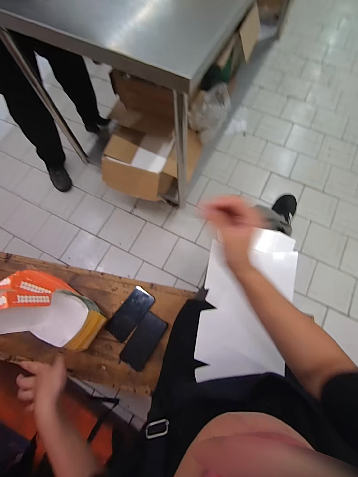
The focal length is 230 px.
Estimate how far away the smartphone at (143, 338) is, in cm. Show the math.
Opposite edges: (159, 317), (128, 365)
Real size parallel to the image plane ≈ 16.5 cm
Apparent size = sqrt((159 - 128)^2 + (365 - 317)^2) = 57 px
Depth = focal length * real size / apparent size = 230 * 16.5 / 57 = 66.6 cm
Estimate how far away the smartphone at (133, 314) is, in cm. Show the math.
Opposite edges: (147, 291), (112, 335)
Real size parallel to the image plane ≈ 17.0 cm
Apparent size = sqrt((147 - 112)^2 + (335 - 291)^2) = 56 px
Depth = focal length * real size / apparent size = 230 * 17.0 / 56 = 69.8 cm
